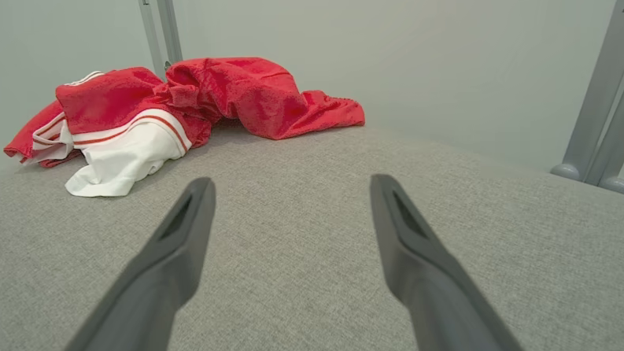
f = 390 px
Q1. Which of the two, the spot at (552, 339) or the spot at (250, 215), is further from the camera?
A1. the spot at (250, 215)

Q2. Which is farther away in this picture, the spot at (80, 182) or the spot at (37, 255)?
A2. the spot at (80, 182)

Q3. Find the depth of the spot at (424, 193). Roughly is fine. Spell it out.
A3. thirty-three centimetres

Q4. camera distance: the spot at (364, 20) less than the spot at (277, 253)? Write 1 for yes and 0 for no.
A4. 0

